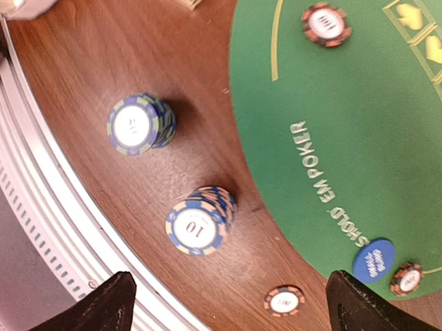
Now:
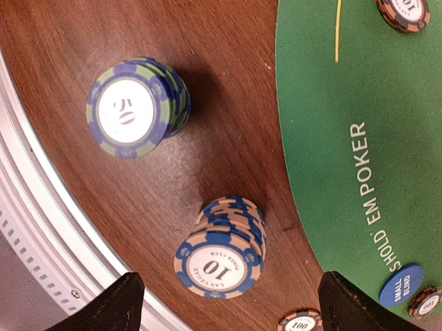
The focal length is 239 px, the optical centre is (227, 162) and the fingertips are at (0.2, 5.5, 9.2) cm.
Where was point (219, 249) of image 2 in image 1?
[195, 211]
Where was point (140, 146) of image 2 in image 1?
[142, 147]
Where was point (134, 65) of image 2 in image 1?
[136, 97]
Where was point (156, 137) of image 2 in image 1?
[150, 140]
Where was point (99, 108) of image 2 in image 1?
[115, 125]
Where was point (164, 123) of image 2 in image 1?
[155, 131]
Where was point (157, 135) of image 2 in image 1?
[151, 139]
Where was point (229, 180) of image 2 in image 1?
[206, 174]
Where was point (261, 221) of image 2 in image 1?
[231, 201]
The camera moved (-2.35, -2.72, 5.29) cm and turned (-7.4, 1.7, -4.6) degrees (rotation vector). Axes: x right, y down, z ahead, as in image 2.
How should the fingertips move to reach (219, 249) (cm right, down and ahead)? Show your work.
Same point in image 1: (195, 211)
Lens distortion: small
Corrected for the turn = (195, 211) rotated by (7.4, -1.7, 4.6) degrees = (186, 177)
Parallax in y = 177 - 249 = -72 px
Pixels from centre = 177 - 162 = 15 px
Depth = (focal length * move down - pixels from centre * move ahead) / parallax = (239 * (-2.72) - 15 * 5.29) / (-72) = (-650.08 - 79.35) / (-72) = -729.43 / (-72) = 10.1 cm
Right of the camera = (x - centre x) * depth / focal length = (219 - 227) * 10.1 / 239 = -0.3 cm
Down from the camera = (y - centre y) * depth / focal length = (249 - 162) * 10.1 / 239 = 3.7 cm
From the fingertips = (right, down, depth) - fingertips = (-0.3, 3.7, 10.1) - (0.2, 5.5, 9.2) = (-0.5, -1.8, 0.9) cm
Would the fingertips close on that exact spot? maybe
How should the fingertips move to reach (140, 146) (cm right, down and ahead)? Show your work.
Same point in image 1: (142, 147)
Lens distortion: small
Corrected for the turn = (142, 147) rotated by (7.4, -1.7, 4.6) degrees = (135, 108)
Parallax in y = 108 - 146 = -38 px
Pixels from centre = 108 - 162 = -54 px
Depth = (focal length * move down - pixels from centre * move ahead) / parallax = (239 * (-2.72) - (-54) * 5.29) / (-38) = (-650.08 - (-285.66)) / (-38) = -364.42 / (-38) = 9.6 cm
Right of the camera = (x - centre x) * depth / focal length = (140 - 227) * 9.6 / 239 = -3.5 cm
Down from the camera = (y - centre y) * depth / focal length = (146 - 162) * 9.6 / 239 = -0.6 cm
From the fingertips = (right, down, depth) - fingertips = (-3.5, -0.6, 9.6) - (0.2, 5.5, 9.2) = (-3.7, -6.1, 0.4) cm
Would the fingertips close on that exact spot? no
